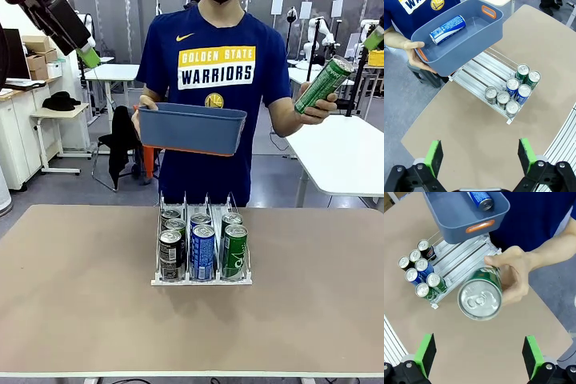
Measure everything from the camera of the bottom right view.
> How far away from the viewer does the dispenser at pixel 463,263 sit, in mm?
About 717 mm
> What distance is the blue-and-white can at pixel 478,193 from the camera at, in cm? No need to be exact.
About 44 cm
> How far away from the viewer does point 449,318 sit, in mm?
About 670 mm
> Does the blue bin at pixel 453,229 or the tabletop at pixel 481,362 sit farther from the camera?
The tabletop
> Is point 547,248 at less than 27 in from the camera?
Yes
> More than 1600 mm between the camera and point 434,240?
No
